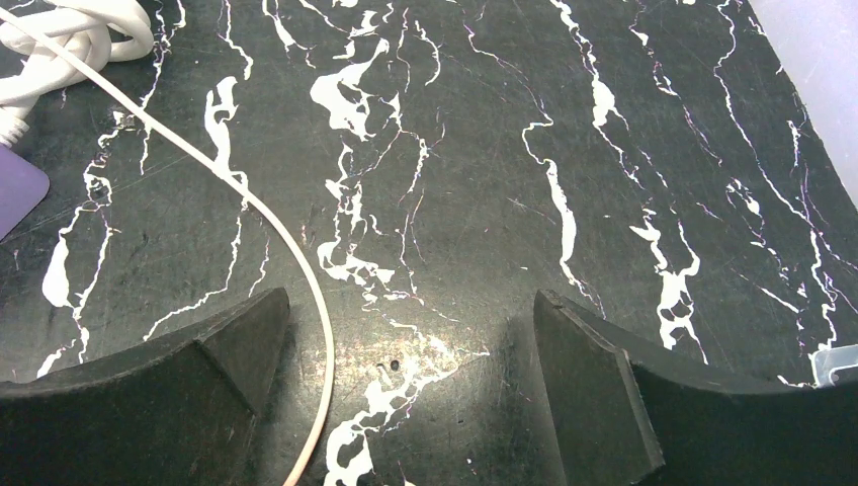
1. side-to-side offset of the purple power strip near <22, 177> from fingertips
left 5.6 in
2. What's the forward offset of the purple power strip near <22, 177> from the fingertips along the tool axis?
around 1.6 in
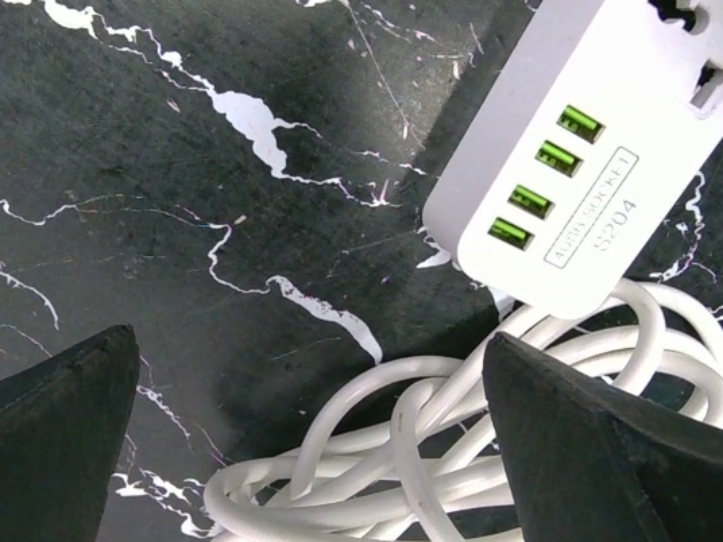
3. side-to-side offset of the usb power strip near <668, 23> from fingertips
right 3.3 in
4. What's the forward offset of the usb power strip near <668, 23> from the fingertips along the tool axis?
around 1.9 in
